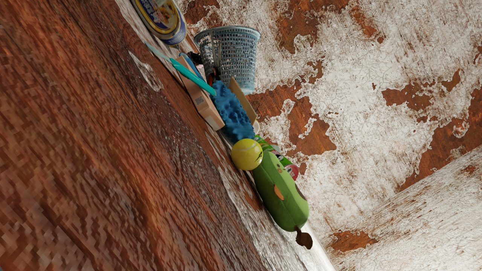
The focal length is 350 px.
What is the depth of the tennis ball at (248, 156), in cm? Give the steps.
Edges: (246, 138), (246, 170)
True size across the line of sight ≈ 6.6 cm
Size in pixels = 170 − 138 = 32 px
Depth = focal length × true size ÷ size in pixels = 350 × 6.6 ÷ 32 = 72.2 cm
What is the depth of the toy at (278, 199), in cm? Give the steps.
Edges: (259, 164), (312, 245)
True size across the line of sight ≈ 22.0 cm
Size in pixels = √((312 − 259)² + (245 − 164)²) = 97 px
Depth = focal length × true size ÷ size in pixels = 350 × 22.0 ÷ 97 = 79.4 cm
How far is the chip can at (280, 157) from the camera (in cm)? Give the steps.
Edges: (256, 134), (298, 175)
True size across the line of sight ≈ 18.5 cm
Size in pixels = √((298 − 256)² + (175 − 134)²) = 59 px
Depth = focal length × true size ÷ size in pixels = 350 × 18.5 ÷ 59 = 109.7 cm
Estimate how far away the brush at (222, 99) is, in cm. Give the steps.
Edges: (182, 53), (232, 145)
True size across the line of sight ≈ 24.6 cm
Size in pixels = √((232 − 182)² + (145 − 53)²) = 105 px
Depth = focal length × true size ÷ size in pixels = 350 × 24.6 ÷ 105 = 82.0 cm
